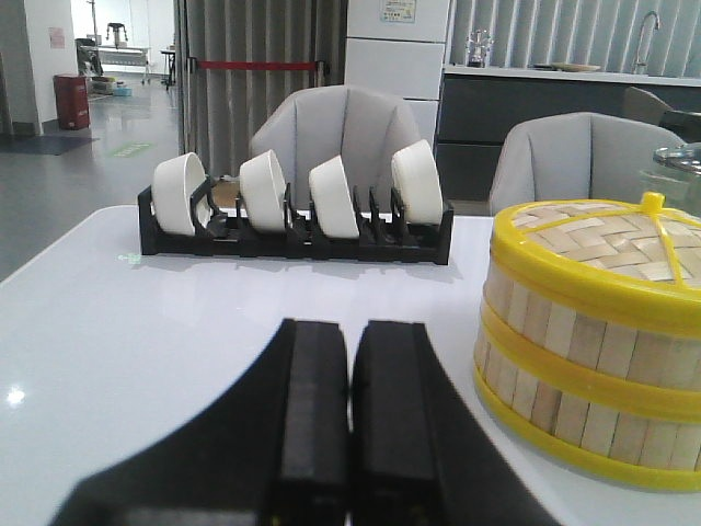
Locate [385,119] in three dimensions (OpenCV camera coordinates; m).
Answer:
(0.090, -0.318, 1.441)

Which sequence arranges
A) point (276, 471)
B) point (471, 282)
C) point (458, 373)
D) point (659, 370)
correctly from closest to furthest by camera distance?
point (276, 471) → point (659, 370) → point (458, 373) → point (471, 282)

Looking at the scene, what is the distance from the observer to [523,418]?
395 millimetres

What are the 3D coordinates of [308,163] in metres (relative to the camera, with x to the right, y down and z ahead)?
(-0.120, -0.208, 1.489)

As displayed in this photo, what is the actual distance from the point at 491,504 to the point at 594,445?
34.5 centimetres

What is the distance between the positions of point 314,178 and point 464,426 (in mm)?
626

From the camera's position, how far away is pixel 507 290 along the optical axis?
0.397 m

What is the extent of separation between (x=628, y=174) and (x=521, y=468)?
844mm

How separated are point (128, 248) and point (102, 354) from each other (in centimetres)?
26.2

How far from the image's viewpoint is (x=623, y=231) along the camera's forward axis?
1.237 ft

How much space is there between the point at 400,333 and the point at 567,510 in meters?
0.303

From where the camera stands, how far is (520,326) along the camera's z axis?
0.387 m

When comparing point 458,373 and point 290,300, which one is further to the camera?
point 290,300

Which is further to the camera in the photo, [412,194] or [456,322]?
[412,194]

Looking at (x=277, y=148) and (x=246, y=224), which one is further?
(x=277, y=148)

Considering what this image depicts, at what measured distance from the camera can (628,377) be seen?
0.340m

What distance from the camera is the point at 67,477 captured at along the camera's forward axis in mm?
344

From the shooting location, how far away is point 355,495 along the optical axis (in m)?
0.075

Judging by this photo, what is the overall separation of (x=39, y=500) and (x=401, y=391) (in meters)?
0.332

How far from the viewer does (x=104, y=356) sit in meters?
0.474

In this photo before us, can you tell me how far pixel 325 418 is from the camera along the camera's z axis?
8.6 cm

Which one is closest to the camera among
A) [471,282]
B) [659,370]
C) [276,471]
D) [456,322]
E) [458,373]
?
[276,471]

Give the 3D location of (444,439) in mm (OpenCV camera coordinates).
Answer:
(14, 30, 81)
